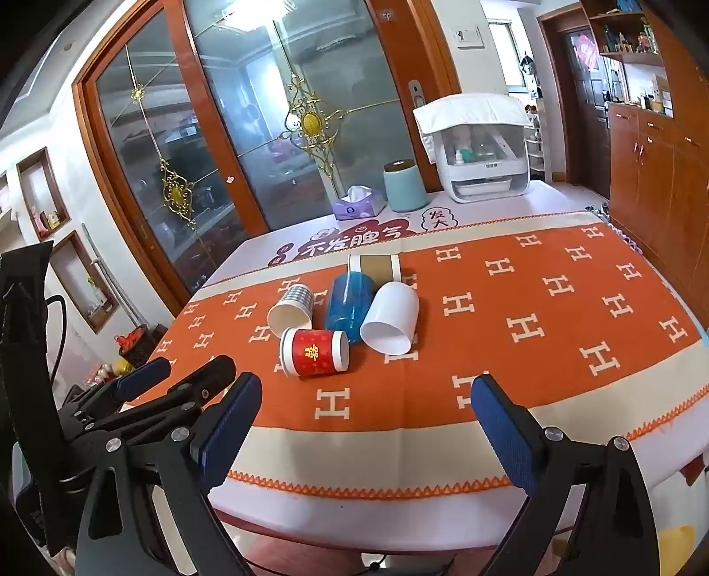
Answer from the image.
Tell me the distance between the surface at 189,405 and the surface at 439,430.
a. 12.0 centimeters
b. 24.7 centimeters
c. 2.8 centimeters
d. 5.8 centimeters
b
Tell me the distance between the surface at 234,190 and the surface at 525,399.
a. 107.5 centimeters
b. 175.5 centimeters
a
Tell me the distance between the surface at 145,264 and the surface at 302,380.
a. 136.2 centimeters
b. 192.3 centimeters
a
Depth difference? the surface at 302,380 vs. the surface at 552,331.
a. 6.8 centimeters
b. 9.7 centimeters
c. 13.7 centimeters
d. 19.4 centimeters
a
Tell me which of the surface at 234,190 and the surface at 189,405 is more distant from the lens.
a. the surface at 234,190
b. the surface at 189,405
a
The surface at 439,430 is it farther from camera than the surface at 145,264?
a. Yes
b. No
b
Is the camera more than 10 centimeters away from the surface at 525,399?
a. Yes
b. No
a
